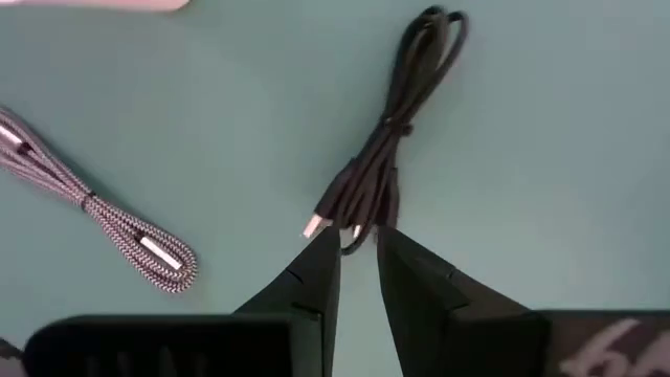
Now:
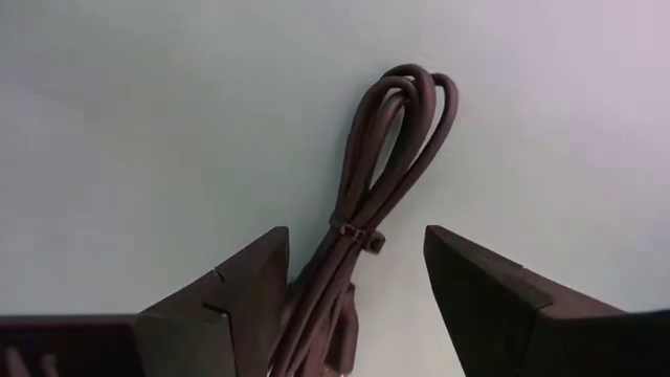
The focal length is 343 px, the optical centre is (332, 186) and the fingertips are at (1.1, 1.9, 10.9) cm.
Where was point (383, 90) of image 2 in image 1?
[418, 26]
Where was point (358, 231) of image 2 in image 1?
[395, 122]
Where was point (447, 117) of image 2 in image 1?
[462, 40]
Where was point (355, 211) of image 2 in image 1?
[395, 109]
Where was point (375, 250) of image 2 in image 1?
[407, 134]
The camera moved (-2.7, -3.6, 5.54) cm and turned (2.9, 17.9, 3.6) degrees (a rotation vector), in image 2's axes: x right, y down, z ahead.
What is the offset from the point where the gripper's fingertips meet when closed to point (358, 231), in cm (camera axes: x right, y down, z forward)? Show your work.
Same point in image 1: (395, 122)
Lens distortion: small
With the camera's turn undone = (395, 122) rotated by (-2.9, -17.9, -3.6) degrees = (283, 140)
Shift in y = 140 − 231 = -91 px
Pixels from centre = 140 − 186 = -46 px
Depth = (focal length × move down − pixels from centre × move ahead) ÷ shift = (343 × (-3.6) − (-46) × 5.54) ÷ (-91) = (-1234.8 − (-254.84)) ÷ (-91) = -979.96 ÷ (-91) = 10.8 cm
Right of the camera = (x − centre x) × depth ÷ focal length = (358 − 332) × 10.8 ÷ 343 = 0.8 cm
Down from the camera = (y − centre y) × depth ÷ focal length = (231 − 186) × 10.8 ÷ 343 = 1.4 cm
From the fingertips = (right, down, depth) − fingertips = (0.8, 1.4, 10.8) − (1.1, 1.9, 10.9) = (-0.3, -0.5, -0.1) cm
Between the fingers? yes
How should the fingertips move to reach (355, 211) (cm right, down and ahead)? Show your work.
Same point in image 1: (395, 109)
Lens distortion: small
With the camera's turn undone = (395, 109) rotated by (-2.9, -17.9, -3.6) degrees = (282, 127)
Shift in y = 127 − 211 = -84 px
Pixels from centre = 127 − 186 = -59 px
Depth = (focal length × move down − pixels from centre × move ahead) ÷ shift = (343 × (-3.6) − (-59) × 5.54) ÷ (-84) = (-1234.8 − (-326.86)) ÷ (-84) = -907.94 ÷ (-84) = 10.8 cm
Right of the camera = (x − centre x) × depth ÷ focal length = (355 − 332) × 10.8 ÷ 343 = 0.7 cm
Down from the camera = (y − centre y) × depth ÷ focal length = (211 − 186) × 10.8 ÷ 343 = 0.8 cm
From the fingertips = (right, down, depth) − fingertips = (0.7, 0.8, 10.8) − (1.1, 1.9, 10.9) = (-0.4, -1.1, -0.1) cm
Between the fingers? maybe
